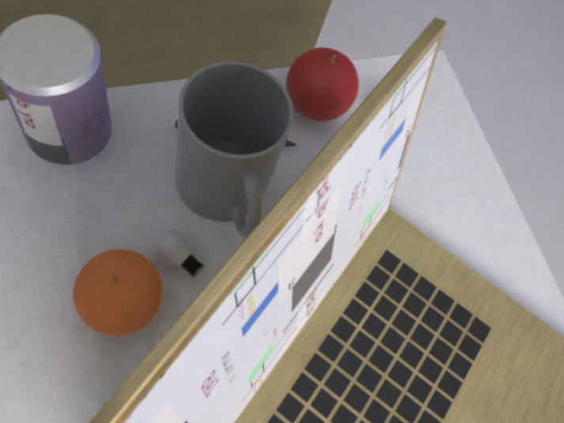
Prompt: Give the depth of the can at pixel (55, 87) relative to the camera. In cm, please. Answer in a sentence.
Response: The picture puts the can at pixel (55, 87) at a depth of 37.5cm.

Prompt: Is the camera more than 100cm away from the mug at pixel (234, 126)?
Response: No

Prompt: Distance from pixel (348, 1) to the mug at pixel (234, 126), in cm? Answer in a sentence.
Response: The actual distance between the mug at pixel (234, 126) and pixel (348, 1) is close to 149.9cm.

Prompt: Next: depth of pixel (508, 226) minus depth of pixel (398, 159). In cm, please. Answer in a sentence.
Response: The difference in camera distance, pixel (508, 226) minus pixel (398, 159), is 11.7cm.

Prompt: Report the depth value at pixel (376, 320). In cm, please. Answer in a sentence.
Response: Looking through the camera, pixel (376, 320) is about 45.6cm away.

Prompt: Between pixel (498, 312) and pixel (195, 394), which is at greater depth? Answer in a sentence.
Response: When pixel (498, 312) and pixel (195, 394) are compared by camera distance, the farther is pixel (498, 312).

